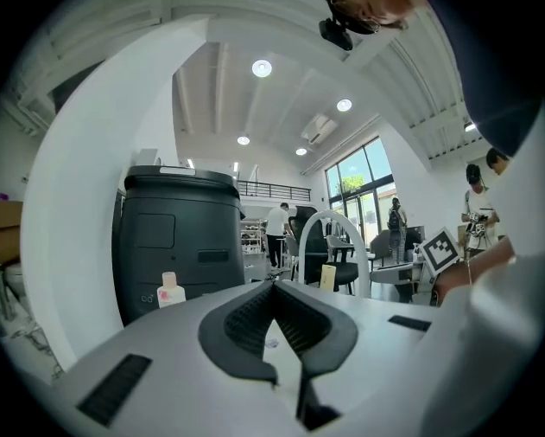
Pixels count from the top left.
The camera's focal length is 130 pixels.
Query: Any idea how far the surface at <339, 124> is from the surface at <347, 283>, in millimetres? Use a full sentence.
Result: A straight line from the surface at <339, 124> to the surface at <347, 283> would be 5846 mm long.
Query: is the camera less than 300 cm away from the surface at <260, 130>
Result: no
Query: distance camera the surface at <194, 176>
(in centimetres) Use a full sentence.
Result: The distance from the camera to the surface at <194, 176> is 41.1 cm.
